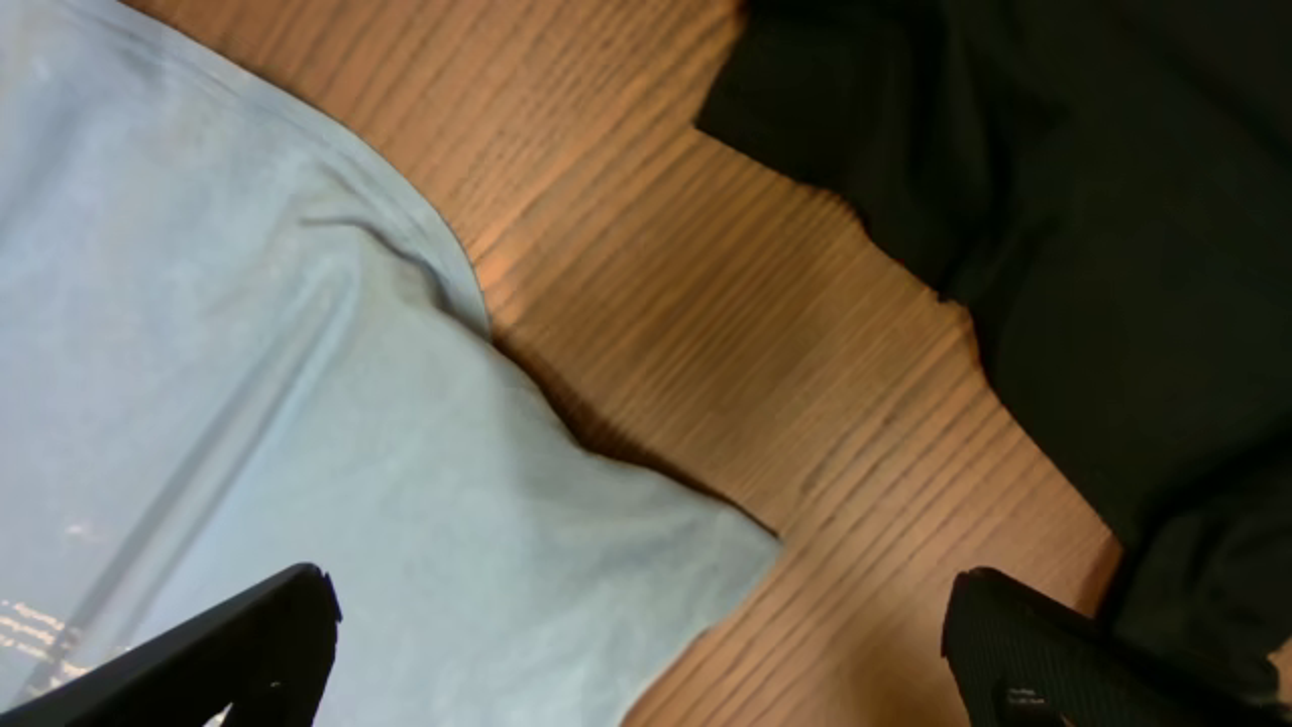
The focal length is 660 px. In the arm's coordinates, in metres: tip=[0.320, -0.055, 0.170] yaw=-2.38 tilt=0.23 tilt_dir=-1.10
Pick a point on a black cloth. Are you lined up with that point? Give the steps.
Black cloth: pixel (1046, 138)
Where the gripper would land: (614, 357)
Offset right in the picture ≈ 0.151 m
Offset up in the picture ≈ 0.084 m
Picture right, in the arm's axes = (cos(yaw), sin(yaw)) = (cos(-2.38), sin(-2.38)) = (-0.724, -0.690)
Picture up, in the arm's axes = (-sin(yaw), cos(yaw)) = (0.690, -0.724)
Move = offset right × picture right + offset up × picture up = 0.151 × (-0.724, -0.690) + 0.084 × (0.690, -0.724) = (-0.051, -0.165) m
Goal = tip + move = (0.320, -0.055) + (-0.051, -0.165) = (0.269, -0.220) m
Length of the move = √((-0.051)² + (-0.165)²) = 0.173 m
Lined up (within 0.02 m)? 0.173 ≥ 0.02, so no
